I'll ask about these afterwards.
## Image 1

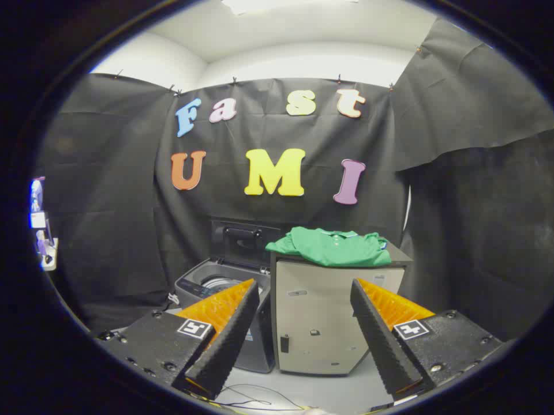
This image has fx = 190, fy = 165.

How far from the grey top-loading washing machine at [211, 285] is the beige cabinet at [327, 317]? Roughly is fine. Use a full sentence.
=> A straight line from the beige cabinet at [327, 317] to the grey top-loading washing machine at [211, 285] would be 565 mm long.
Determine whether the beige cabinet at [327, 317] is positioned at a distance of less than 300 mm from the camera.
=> No.
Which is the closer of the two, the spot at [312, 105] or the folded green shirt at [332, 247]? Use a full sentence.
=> Of the spot at [312, 105] and the folded green shirt at [332, 247], nearest the camera position is the folded green shirt at [332, 247].
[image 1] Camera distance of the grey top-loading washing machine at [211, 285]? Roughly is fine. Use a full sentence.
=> Seen from the camera, the grey top-loading washing machine at [211, 285] lies at a depth of 787 mm.
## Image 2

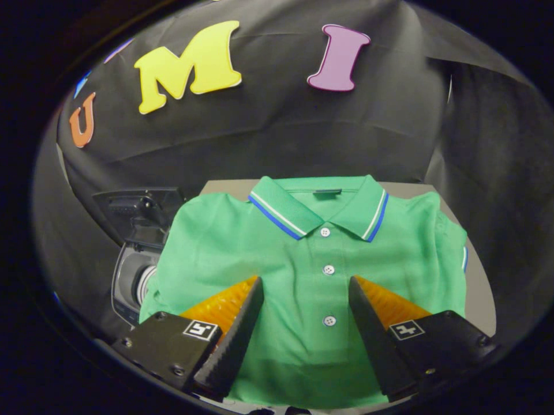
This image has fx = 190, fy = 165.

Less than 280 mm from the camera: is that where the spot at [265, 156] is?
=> No.
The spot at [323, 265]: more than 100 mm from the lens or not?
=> Yes.
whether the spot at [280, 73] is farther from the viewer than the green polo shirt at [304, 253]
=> Yes.
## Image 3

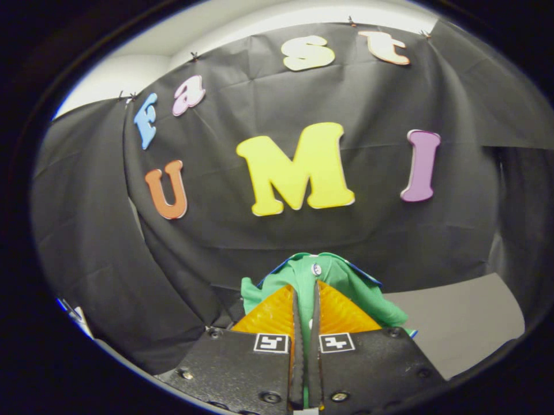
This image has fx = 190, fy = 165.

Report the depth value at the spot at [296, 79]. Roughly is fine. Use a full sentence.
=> The camera sees the spot at [296, 79] at a depth of 516 mm.
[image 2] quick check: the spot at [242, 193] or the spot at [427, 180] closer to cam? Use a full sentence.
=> Of the spot at [242, 193] and the spot at [427, 180], the lower depth value goes to the spot at [242, 193].
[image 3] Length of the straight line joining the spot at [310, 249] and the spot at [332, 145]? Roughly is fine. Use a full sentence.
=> From the spot at [310, 249] to the spot at [332, 145] it is 447 mm.
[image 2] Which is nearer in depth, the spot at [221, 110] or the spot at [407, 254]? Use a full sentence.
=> Comparing the spot at [221, 110] and the spot at [407, 254], the smaller distance from the camera belongs to the spot at [407, 254].
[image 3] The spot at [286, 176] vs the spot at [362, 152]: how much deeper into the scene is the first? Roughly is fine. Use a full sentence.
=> The additional distance from the camera to the spot at [286, 176], beyond the spot at [362, 152], is 93 mm.
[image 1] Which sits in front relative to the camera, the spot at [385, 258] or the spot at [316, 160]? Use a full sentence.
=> Comparing the spot at [385, 258] and the spot at [316, 160], the smaller distance from the camera belongs to the spot at [385, 258].
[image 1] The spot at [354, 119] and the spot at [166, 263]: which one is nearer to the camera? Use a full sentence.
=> For the spot at [354, 119] versus the spot at [166, 263], closer to the camera is the spot at [354, 119].
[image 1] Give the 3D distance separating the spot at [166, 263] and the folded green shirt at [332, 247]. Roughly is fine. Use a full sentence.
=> The distance from the spot at [166, 263] to the folded green shirt at [332, 247] is 1406 mm.
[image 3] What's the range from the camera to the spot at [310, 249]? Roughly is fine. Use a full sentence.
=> Measured from the camera, the spot at [310, 249] is 704 mm away.
